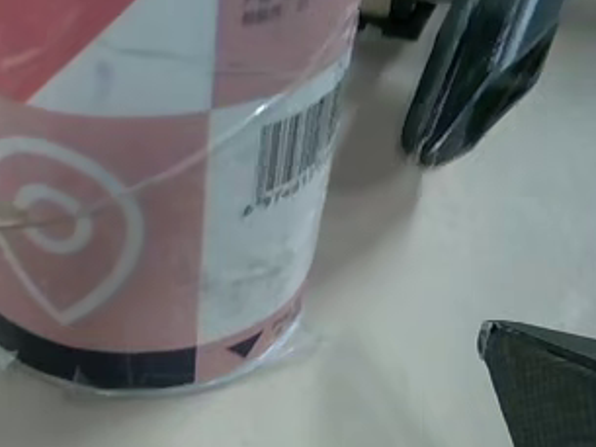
The tube at pixel (151,94) lies at a distance from point (188,88) of about 0.004 meters.
The distance from the camera to the tube at pixel (151,94) comes out to 0.088 meters.
The distance between the lens and point (98,383) is 0.117 meters.
Of the pair point (30,278) and point (413,24), the one farther out is point (413,24).
The depth of point (174,53) is 0.085 meters.
Point (301,319) and point (98,383) sit about 0.040 meters from each other.
